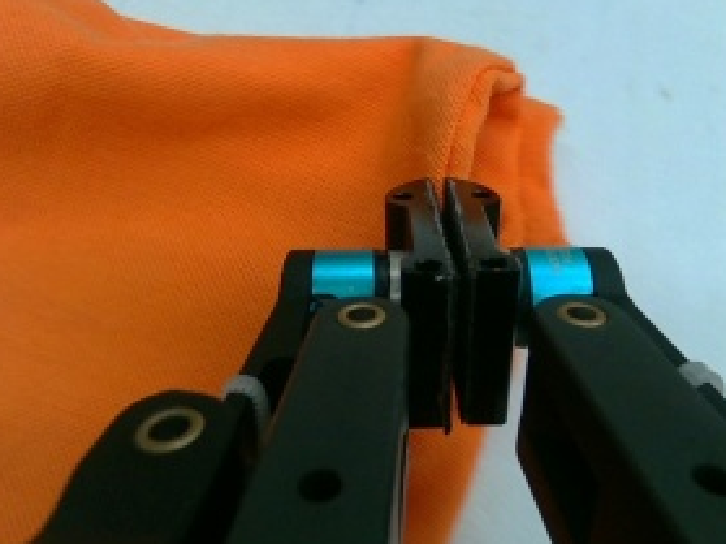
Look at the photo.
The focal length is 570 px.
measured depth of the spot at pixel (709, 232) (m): 0.152
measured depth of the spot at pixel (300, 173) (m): 0.144
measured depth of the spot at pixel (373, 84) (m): 0.149
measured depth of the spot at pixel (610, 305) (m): 0.076
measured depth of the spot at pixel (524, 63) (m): 0.173
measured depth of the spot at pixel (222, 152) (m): 0.146
